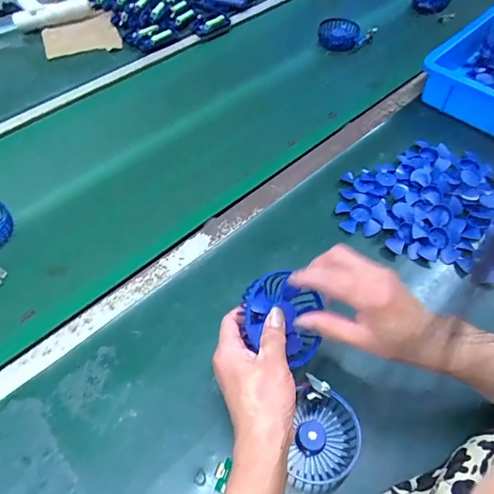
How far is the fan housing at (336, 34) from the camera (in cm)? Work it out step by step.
Edge pixels: (317, 34), (360, 34)
True size ≈ 9.6 cm
Apparent size = 360 - 317 = 43 px
Focal length ≈ 410 px
Depth = focal length × true size / apparent size = 410 × 9.6 / 43 = 91.5 cm
